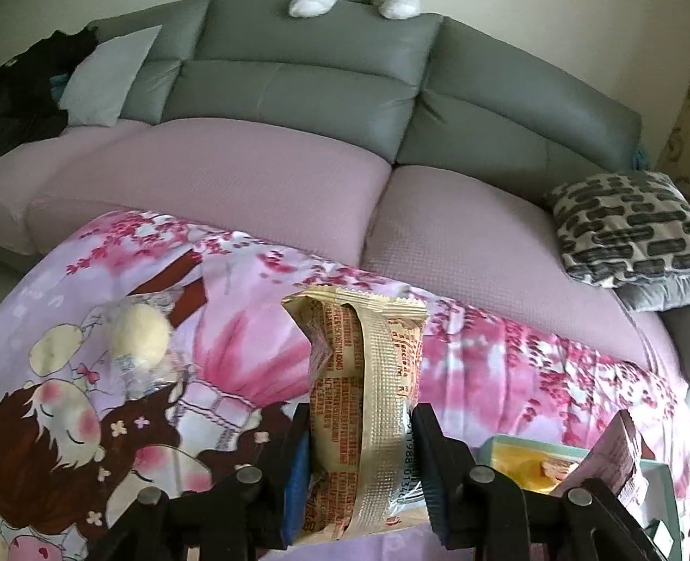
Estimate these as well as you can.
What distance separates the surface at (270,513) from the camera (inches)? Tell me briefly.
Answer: Looks like 2.4 inches.
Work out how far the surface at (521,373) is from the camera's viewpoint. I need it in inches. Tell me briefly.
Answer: Maybe 12.7 inches.
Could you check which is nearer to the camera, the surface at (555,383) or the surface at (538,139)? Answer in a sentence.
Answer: It's the surface at (555,383).
